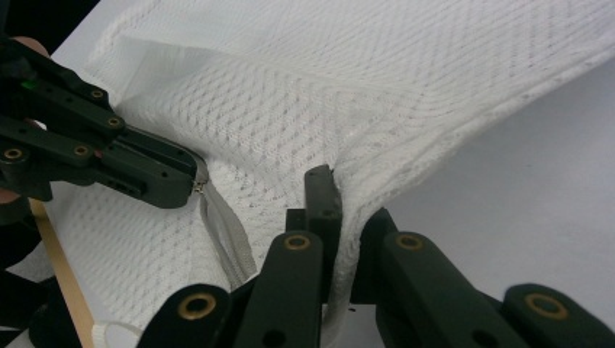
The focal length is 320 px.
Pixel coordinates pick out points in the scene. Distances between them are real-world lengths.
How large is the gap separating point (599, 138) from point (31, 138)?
234mm

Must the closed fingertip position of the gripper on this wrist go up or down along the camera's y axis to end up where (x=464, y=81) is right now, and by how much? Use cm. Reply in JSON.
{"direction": "up", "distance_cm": 4.8}

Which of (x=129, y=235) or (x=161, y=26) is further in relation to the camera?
(x=161, y=26)

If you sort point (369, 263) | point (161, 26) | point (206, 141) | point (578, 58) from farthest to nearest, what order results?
point (161, 26) → point (206, 141) → point (578, 58) → point (369, 263)

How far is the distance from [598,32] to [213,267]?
0.19 metres

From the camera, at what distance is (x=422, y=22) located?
178mm

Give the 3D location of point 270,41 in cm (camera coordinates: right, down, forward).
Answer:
(-2.6, -9.6, 22.6)

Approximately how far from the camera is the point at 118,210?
0.668 ft

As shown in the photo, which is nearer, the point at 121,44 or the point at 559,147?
the point at 559,147

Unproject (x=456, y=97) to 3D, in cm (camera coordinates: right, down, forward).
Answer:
(6.1, -3.1, 12.8)

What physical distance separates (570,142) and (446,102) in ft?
0.18

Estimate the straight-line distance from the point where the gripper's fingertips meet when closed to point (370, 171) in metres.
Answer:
0.02

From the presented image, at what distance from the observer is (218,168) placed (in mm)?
166

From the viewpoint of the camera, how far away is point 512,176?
131 millimetres

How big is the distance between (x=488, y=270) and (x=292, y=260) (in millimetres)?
95

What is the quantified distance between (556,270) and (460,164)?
53 mm

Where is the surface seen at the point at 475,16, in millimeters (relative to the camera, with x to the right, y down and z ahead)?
(88, -82, 163)

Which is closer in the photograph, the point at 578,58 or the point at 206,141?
the point at 578,58

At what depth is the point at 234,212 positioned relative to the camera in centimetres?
15.5

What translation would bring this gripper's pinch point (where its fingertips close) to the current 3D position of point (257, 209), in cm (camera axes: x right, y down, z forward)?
(-3.2, 0.8, 4.0)

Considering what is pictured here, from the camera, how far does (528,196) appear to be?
12.7cm

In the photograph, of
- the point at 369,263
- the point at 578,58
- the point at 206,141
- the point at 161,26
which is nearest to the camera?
the point at 369,263

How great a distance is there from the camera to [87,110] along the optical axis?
0.15m

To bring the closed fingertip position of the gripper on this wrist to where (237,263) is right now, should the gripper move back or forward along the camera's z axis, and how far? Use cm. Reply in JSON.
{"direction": "forward", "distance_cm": 3.8}

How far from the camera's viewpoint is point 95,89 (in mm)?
166

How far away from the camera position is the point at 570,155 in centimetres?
12.6
